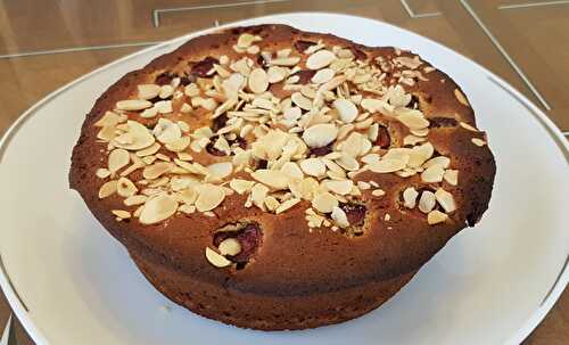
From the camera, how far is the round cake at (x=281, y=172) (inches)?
22.5 inches
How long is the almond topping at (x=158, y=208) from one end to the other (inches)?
0.8 inches
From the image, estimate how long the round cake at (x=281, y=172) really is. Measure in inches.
8.4 inches
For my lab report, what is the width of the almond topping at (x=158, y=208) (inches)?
0.5 inches
